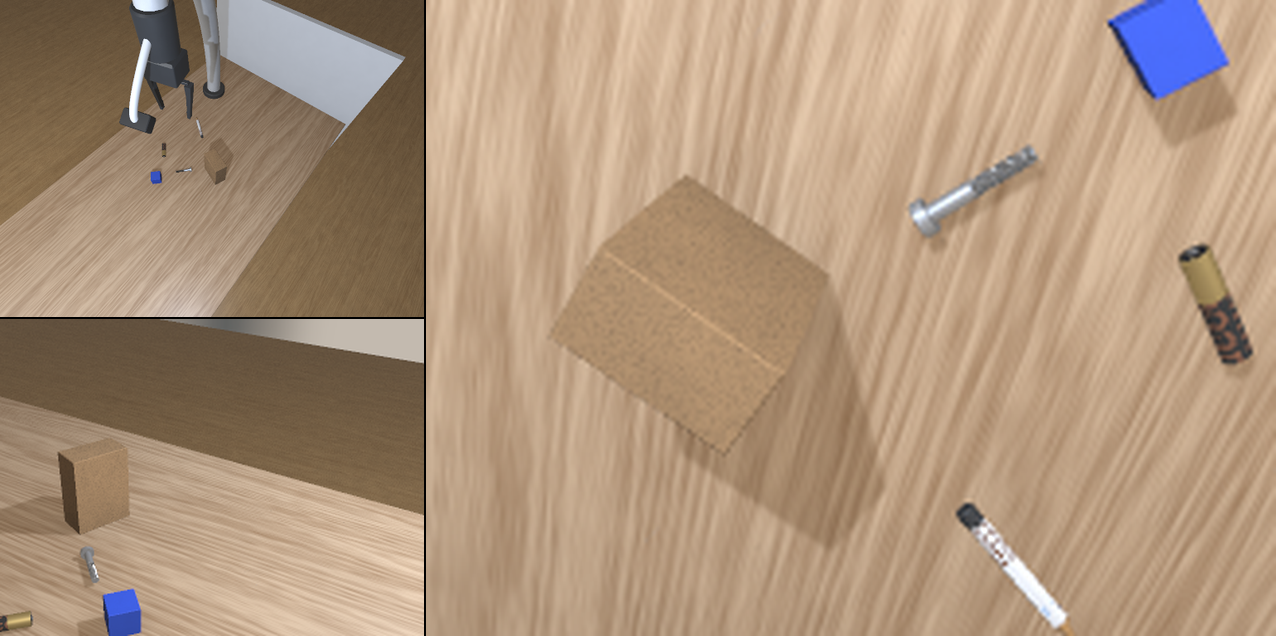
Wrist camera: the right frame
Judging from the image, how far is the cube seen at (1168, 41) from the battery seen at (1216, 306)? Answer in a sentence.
As the crow flies, the cube seen at (1168, 41) to the battery seen at (1216, 306) is 4.3 in.
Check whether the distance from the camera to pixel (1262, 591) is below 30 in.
yes
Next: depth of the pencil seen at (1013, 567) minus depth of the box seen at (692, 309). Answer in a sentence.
Relative to the box seen at (692, 309), the pencil seen at (1013, 567) is further back by 4.9 in.
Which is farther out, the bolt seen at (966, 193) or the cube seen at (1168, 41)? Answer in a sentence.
Of the bolt seen at (966, 193) and the cube seen at (1168, 41), the one farther from the camera is the bolt.
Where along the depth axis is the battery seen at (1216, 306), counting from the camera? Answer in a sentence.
Along the camera's viewing axis, the battery seen at (1216, 306) is 14.3 in out.
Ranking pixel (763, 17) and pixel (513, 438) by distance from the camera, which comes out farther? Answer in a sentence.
When pixel (763, 17) and pixel (513, 438) are compared by camera distance, the farther is pixel (513, 438).
